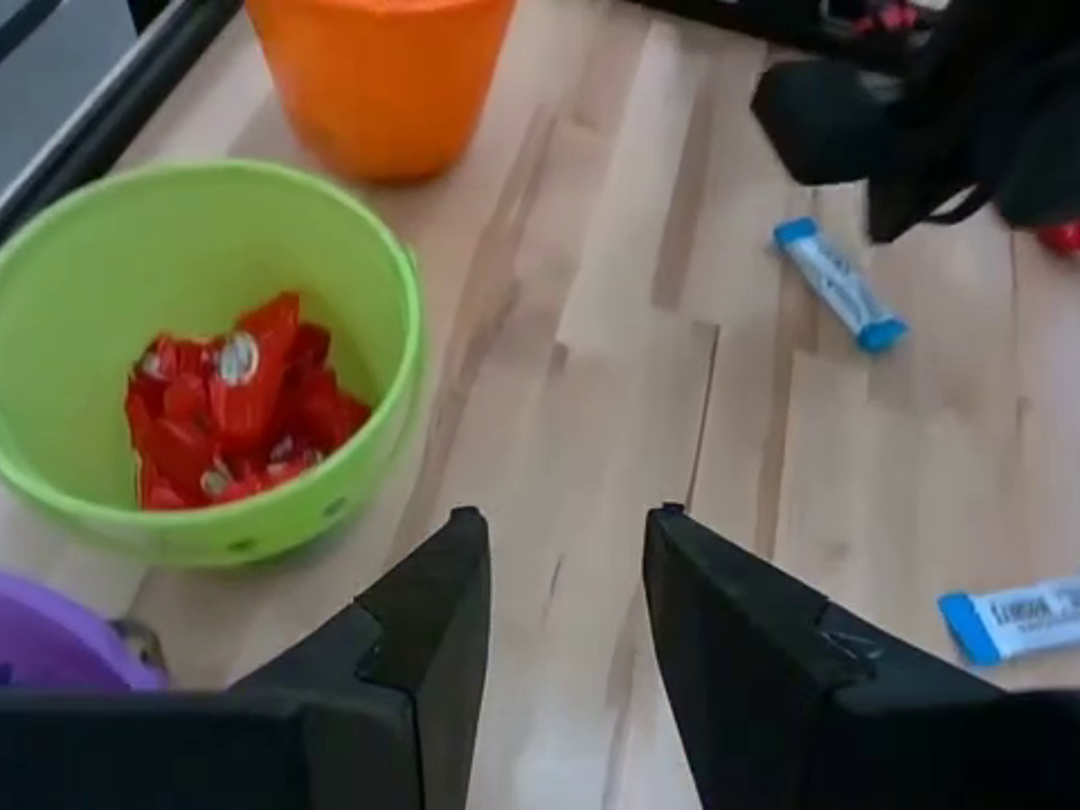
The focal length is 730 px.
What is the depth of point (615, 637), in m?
0.323
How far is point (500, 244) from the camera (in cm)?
42.3
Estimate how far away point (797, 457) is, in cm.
37.8
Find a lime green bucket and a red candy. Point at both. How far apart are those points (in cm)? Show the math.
Lime green bucket: pixel (174, 244), depth ≈ 29.4 cm
Red candy: pixel (239, 406), depth ≈ 28.6 cm
Gap in the image plane ≈ 7.2 cm
Depth gap = 29.4 - 28.6 = 0.8 cm
Total distance = sqrt(gap in the image plane^2 + depth gap^2) = sqrt(7.2^2 + 0.8^2) = 7.2 cm
